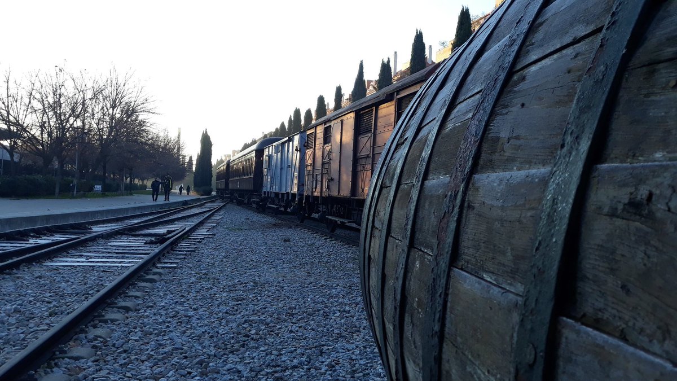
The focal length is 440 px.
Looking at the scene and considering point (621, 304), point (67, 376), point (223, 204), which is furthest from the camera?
point (223, 204)

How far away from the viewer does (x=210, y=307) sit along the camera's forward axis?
495 centimetres

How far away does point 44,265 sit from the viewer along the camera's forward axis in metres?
6.79

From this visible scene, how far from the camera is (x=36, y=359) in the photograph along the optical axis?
10.5ft

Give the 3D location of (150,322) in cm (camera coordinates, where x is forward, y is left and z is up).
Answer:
(430, 183, -128)

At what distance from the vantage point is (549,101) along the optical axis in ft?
3.22

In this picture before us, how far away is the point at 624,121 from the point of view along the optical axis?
2.53 feet

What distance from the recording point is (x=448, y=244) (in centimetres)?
115

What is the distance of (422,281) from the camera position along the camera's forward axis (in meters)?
1.29

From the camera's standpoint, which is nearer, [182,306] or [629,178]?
[629,178]

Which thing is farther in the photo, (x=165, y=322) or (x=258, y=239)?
(x=258, y=239)

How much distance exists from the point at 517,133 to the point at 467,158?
16 centimetres

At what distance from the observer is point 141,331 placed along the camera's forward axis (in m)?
4.05

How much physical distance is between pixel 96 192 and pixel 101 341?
3554 cm

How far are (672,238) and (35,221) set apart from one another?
560 inches

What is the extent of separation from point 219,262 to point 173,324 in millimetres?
3508

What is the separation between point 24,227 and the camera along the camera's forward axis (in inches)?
452

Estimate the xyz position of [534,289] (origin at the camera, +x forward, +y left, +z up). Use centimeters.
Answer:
(80, -36, -18)

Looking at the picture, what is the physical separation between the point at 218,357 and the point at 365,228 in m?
2.07

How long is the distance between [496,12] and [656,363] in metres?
1.62

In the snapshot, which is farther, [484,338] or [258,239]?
[258,239]

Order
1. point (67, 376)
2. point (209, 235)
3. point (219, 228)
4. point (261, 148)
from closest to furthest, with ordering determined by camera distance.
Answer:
point (67, 376) < point (209, 235) < point (219, 228) < point (261, 148)

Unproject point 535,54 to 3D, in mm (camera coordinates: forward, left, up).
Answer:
(1150, -512, 354)
